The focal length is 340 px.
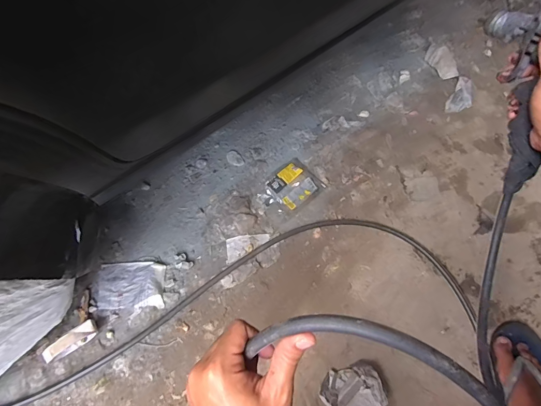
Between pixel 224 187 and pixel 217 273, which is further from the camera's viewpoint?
pixel 224 187

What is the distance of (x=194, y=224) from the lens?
85.1cm

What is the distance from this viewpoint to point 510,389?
65.8 cm

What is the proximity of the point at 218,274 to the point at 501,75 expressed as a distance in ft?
2.139

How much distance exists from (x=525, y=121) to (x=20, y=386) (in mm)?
1012

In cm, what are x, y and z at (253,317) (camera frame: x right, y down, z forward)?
(-3.8, 25.8, 76.7)

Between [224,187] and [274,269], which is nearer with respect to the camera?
[274,269]

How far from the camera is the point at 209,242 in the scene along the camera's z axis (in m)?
0.830

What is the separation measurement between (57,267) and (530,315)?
0.947 meters

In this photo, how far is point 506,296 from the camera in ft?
2.562

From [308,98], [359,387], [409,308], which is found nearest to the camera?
[359,387]

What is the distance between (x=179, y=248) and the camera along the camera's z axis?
2.708ft

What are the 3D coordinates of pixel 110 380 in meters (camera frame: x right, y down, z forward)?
(-0.336, 0.374, 0.717)

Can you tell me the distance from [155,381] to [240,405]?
540 millimetres

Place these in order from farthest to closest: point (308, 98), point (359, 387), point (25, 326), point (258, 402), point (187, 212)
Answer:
point (308, 98) > point (187, 212) > point (359, 387) > point (25, 326) > point (258, 402)

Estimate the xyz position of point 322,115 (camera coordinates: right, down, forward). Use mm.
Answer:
(149, -251, 982)

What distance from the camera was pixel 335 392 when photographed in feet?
2.255

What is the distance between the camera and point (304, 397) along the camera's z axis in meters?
0.706

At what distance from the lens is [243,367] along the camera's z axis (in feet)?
0.963

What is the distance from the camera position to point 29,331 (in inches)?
24.83

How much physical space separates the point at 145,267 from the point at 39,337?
23.7cm

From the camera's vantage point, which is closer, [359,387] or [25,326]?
[25,326]

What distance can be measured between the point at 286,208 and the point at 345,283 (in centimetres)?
22.8
